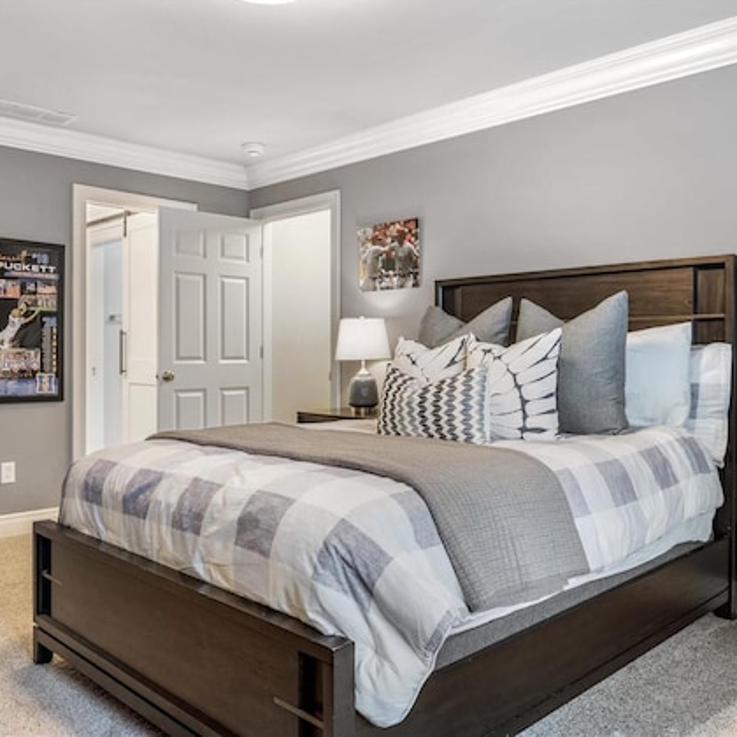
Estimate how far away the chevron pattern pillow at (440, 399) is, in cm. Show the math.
Edge pixels: (379, 404), (487, 404)
Real span ≈ 37.3 cm
Apparent span = 487 - 379 = 108 px
Focal length ≈ 740 px
Depth = focal length · real span / apparent span = 740 · 37.3 / 108 = 255.6 cm
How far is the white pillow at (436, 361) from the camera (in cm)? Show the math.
Edge pixels: (391, 362), (467, 356)
Real span ≈ 30.1 cm
Apparent span = √((467 - 391)² + (362 - 356)²) = 76 px
Depth = focal length · real span / apparent span = 740 · 30.1 / 76 = 293.1 cm
